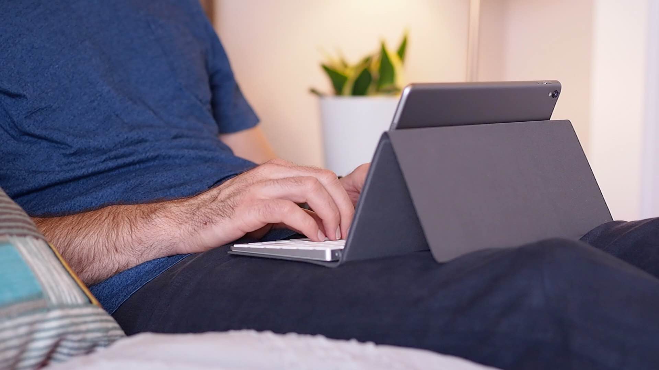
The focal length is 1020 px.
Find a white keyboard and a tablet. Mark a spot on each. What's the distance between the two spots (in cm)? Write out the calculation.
White keyboard: pixel (295, 249), depth ≈ 114.2 cm
Tablet: pixel (475, 104), depth ≈ 113.7 cm
Offset in the image plane ≈ 25.9 cm
Depth offset = 114.2 − 113.7 = 0.5 cm
Distance = √(offset in the image plane² + depth offset²) = √(25.9² + 0.5²) = 25.9 cm
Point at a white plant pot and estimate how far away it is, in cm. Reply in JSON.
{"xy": [353, 128], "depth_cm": 219.9}
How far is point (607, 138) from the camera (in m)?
2.462
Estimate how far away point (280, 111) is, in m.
2.533
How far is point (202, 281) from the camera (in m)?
1.175
